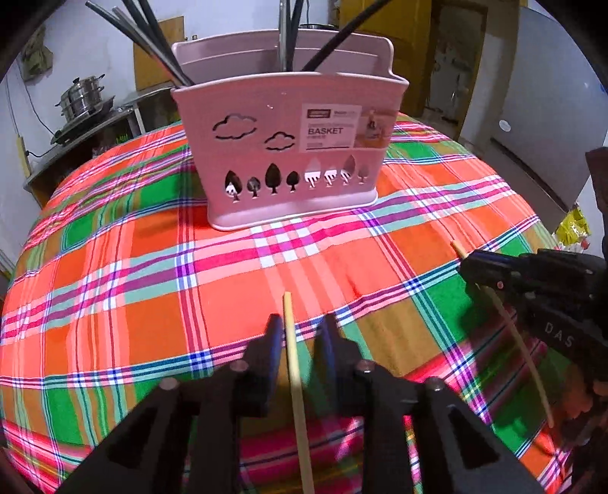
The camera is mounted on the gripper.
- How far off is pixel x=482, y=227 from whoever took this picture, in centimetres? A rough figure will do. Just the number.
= 18
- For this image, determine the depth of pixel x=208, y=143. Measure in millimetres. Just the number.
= 116
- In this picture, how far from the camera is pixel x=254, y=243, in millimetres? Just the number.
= 159
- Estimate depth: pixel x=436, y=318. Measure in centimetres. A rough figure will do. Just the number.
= 13
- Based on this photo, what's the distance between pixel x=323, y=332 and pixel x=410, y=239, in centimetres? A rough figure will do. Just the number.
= 10
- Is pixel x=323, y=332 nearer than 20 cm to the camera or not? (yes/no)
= yes
